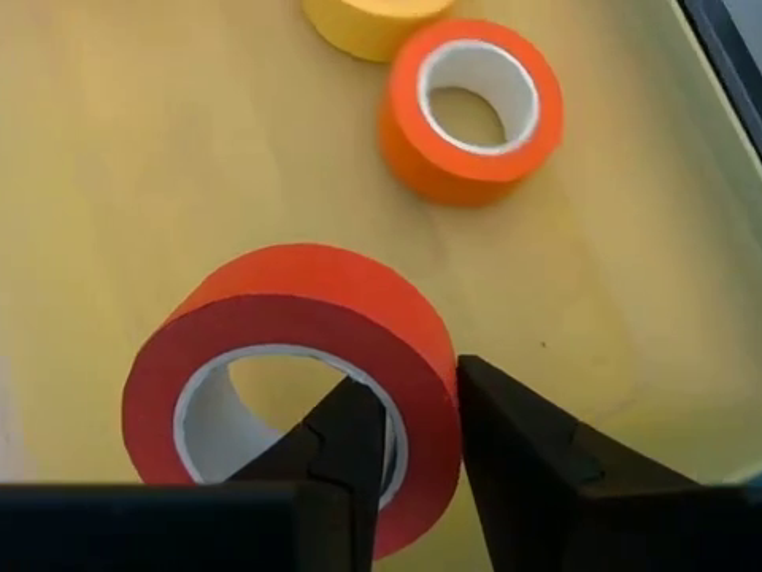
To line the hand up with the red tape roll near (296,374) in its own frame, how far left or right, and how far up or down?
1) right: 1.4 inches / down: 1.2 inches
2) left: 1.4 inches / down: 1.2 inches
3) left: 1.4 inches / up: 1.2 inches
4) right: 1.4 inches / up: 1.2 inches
2) left: 1.4 inches / down: 1.2 inches
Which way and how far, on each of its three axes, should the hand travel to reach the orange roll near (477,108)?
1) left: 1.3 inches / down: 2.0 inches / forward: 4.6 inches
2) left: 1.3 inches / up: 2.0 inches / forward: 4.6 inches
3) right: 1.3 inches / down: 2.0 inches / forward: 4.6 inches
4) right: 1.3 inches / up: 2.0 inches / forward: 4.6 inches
4) right: 1.3 inches / up: 2.0 inches / forward: 4.6 inches
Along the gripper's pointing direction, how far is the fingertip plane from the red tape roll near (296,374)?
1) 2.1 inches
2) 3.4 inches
1) 2.1 inches
